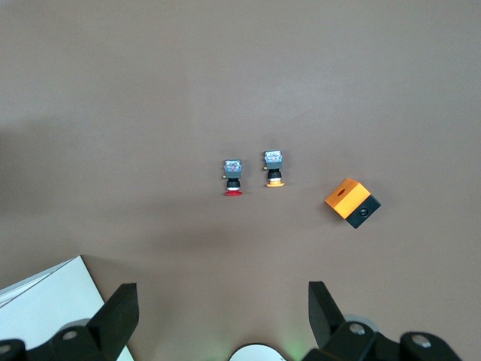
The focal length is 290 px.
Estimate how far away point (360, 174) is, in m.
0.642
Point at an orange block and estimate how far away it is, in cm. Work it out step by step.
Location: (351, 193)
Edge pixels: (335, 209), (360, 184)
Apparent size = √((360 - 335)² + (209 - 184)²) = 35 px
Actual size ≈ 6.9 cm
Distance from the camera = focal length × actual size / apparent size = 290 × 6.9 / 35 = 57.2 cm
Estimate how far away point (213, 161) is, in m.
0.648
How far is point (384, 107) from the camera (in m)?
0.619
